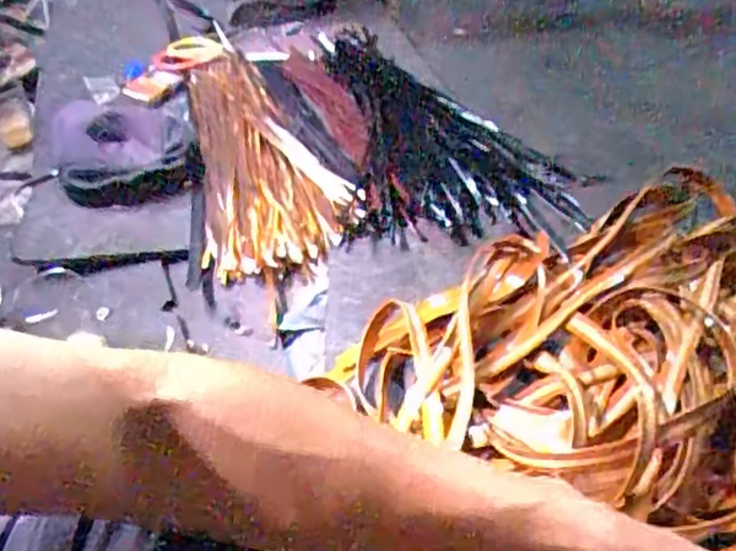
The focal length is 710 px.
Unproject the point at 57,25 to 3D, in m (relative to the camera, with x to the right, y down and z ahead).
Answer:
(-0.635, -0.512, 1.430)

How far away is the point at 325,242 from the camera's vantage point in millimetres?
807

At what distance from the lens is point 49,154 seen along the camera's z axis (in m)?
1.044

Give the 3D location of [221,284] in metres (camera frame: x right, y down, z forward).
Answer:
(-0.166, 0.009, 0.805)

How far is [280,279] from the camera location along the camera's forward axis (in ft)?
2.667

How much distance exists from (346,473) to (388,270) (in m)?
0.435

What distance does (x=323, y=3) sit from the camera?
120.8 cm

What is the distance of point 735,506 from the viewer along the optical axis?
1.531 ft

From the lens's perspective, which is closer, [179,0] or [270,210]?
[270,210]

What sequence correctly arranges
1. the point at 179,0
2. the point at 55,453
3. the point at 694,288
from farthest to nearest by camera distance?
the point at 179,0
the point at 694,288
the point at 55,453

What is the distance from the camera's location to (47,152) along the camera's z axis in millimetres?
1048

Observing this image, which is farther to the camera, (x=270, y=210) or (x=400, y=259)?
(x=270, y=210)

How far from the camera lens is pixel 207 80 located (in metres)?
1.186

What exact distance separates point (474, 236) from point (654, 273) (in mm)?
218

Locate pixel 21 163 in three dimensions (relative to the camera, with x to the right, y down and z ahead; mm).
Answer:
(-516, -167, 1052)

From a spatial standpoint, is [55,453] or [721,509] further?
[721,509]

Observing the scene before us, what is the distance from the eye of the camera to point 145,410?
31.2 centimetres

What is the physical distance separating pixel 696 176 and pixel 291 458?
0.536 meters

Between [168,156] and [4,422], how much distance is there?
755 millimetres

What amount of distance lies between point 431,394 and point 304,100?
70.0cm

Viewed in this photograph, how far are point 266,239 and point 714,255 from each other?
0.464 m

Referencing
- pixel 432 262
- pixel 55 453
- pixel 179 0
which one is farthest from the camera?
pixel 179 0

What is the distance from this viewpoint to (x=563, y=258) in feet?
2.246
